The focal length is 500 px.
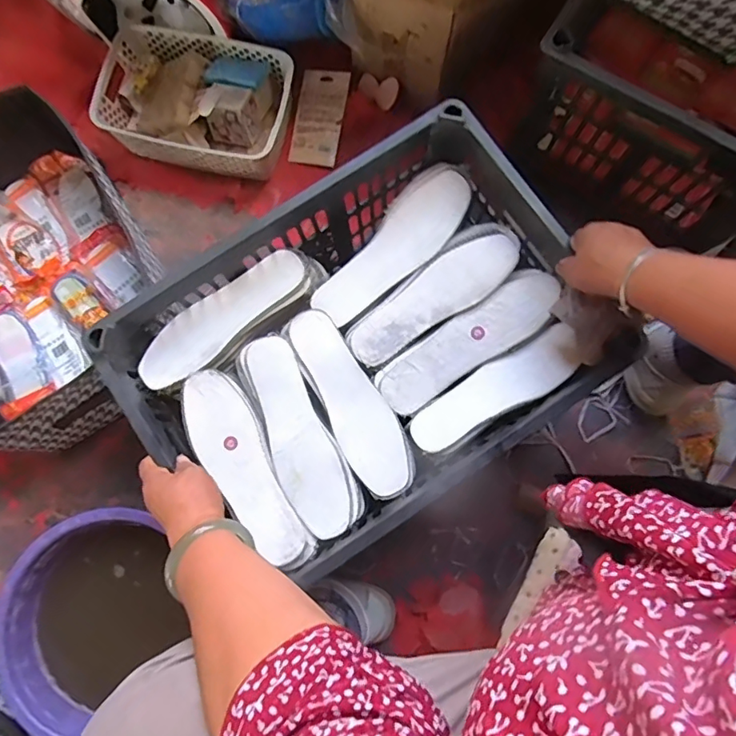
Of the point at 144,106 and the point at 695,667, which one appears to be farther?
the point at 144,106

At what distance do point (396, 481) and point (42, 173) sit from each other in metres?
0.770

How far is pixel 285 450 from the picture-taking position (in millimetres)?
557

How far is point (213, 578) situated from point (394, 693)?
6.91 inches

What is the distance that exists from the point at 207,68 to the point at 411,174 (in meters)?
0.478

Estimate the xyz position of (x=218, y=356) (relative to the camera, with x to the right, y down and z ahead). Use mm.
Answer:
(-173, -13, 578)

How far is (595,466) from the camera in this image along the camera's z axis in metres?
0.752

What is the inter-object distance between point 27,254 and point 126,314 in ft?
1.341

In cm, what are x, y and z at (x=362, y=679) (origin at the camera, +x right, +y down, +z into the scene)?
(-0.3, 17.0, 27.3)

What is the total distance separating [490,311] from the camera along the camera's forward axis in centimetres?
58.0

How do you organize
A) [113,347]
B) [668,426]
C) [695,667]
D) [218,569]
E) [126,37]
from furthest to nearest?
[126,37] > [668,426] > [113,347] > [218,569] > [695,667]

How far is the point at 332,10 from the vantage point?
0.729m

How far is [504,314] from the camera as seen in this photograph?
577 millimetres

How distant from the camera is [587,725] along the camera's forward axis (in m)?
0.178

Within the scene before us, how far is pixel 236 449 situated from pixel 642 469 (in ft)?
1.962

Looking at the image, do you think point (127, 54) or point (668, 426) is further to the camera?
point (127, 54)

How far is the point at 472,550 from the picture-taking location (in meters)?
0.746

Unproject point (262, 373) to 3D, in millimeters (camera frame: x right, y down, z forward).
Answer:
(-121, 6, 573)

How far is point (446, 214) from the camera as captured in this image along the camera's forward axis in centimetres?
59.1

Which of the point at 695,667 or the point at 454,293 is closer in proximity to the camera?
the point at 695,667

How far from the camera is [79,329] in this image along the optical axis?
2.465ft

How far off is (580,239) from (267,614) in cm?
44.3

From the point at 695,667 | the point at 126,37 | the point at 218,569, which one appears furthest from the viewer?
the point at 126,37
